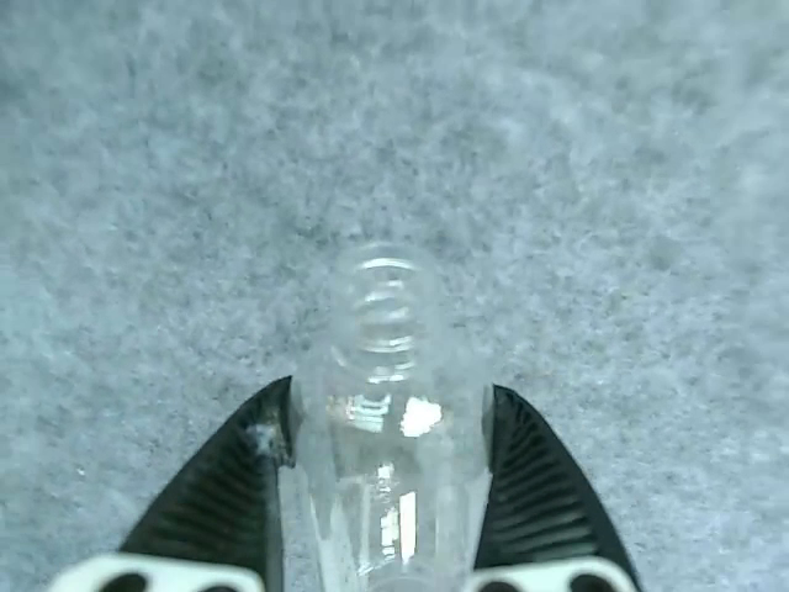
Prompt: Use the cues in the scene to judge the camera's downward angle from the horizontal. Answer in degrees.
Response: roughly 61°

